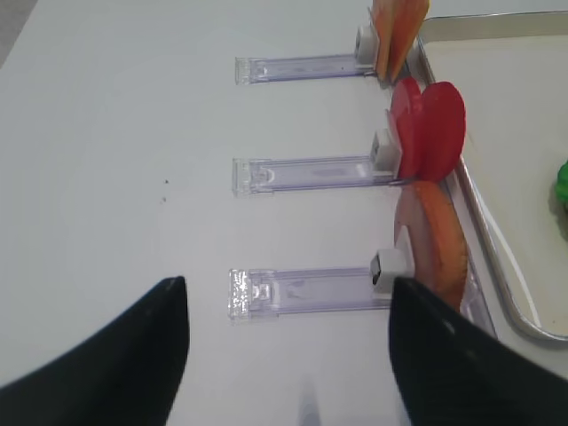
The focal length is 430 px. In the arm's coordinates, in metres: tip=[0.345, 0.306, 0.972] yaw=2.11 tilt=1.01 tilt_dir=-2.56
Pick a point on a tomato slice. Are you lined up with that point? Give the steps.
Tomato slice: pixel (445, 108)
Spot straight below the gripper: (309, 420)
Error right in the picture ≈ 0.114 m
Error up in the picture ≈ 0.197 m
Picture right, in the arm's axes = (cos(yaw), sin(yaw)) = (cos(2.11), sin(2.11)) = (-0.513, 0.858)
Picture up, in the arm's axes = (-sin(yaw), cos(yaw)) = (-0.858, -0.513)
Move = error right × picture right + error up × picture up = 0.114 × (-0.513, 0.858) + 0.197 × (-0.858, -0.513) = (-0.228, -0.003) m
New position = tip + move = (0.345, 0.306) + (-0.228, -0.003) = (0.117, 0.303) m
Length of the move = √((-0.228)² + (-0.003)²) = 0.228 m
Lined up (within 0.02 m)? 0.228 ≥ 0.02, so no
